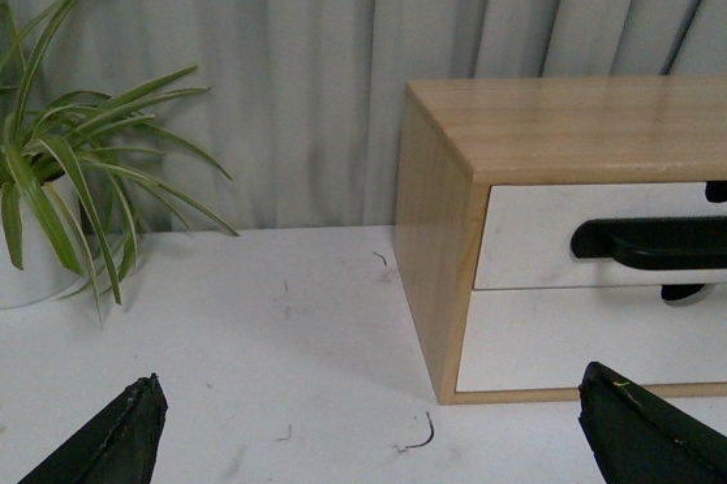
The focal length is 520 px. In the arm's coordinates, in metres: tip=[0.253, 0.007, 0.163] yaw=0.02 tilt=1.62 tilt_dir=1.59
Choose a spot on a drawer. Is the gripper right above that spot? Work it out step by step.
Drawer: at (532, 233)
Spot straight below the gripper: below the picture
Error right in the picture ≈ 0.139 m
Error up in the picture ≈ 0.228 m
Picture right, in the arm's axes = (cos(yaw), sin(yaw)) = (cos(0.02), sin(0.02)) = (1.000, 0.020)
Picture up, in the arm's axes = (-sin(yaw), cos(yaw)) = (-0.020, 1.000)
Move = error right × picture right + error up × picture up = 0.139 × (1.000, 0.020) + 0.228 × (-0.020, 1.000) = (0.134, 0.231) m
Goal = tip + move = (0.253, 0.007) + (0.134, 0.231) = (0.387, 0.238) m
Length of the move = √(0.134² + 0.231²) = 0.267 m
Lined up (within 0.02 m)? 0.267 ≥ 0.02, so no
